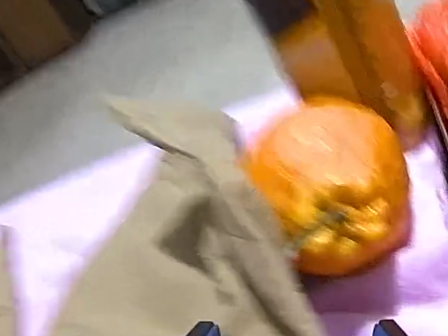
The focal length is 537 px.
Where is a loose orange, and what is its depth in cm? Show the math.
Position in the image: (333, 184)
Edge pixels: (276, 216), (402, 149)
Span in the image = √((402 - 276)² + (216 - 149)²) = 143 px
Actual span ≈ 7.0 cm
Depth = focal length · actual span / span in the image = 537 · 7.0 / 143 = 26.3 cm
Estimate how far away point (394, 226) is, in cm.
24.9
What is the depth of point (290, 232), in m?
0.245
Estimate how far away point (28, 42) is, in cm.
202.8
